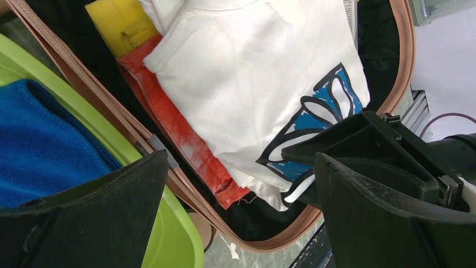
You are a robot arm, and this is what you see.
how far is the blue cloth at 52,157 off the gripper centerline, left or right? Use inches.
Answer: Approximately 6.0 in to the left.
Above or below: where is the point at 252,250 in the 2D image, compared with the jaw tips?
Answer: In the 2D image, the point at 252,250 is below the jaw tips.
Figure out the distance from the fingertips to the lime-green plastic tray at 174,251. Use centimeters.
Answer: 15.9 cm away.
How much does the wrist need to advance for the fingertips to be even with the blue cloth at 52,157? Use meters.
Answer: Approximately 0.028 m.
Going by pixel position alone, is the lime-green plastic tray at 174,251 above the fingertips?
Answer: No.
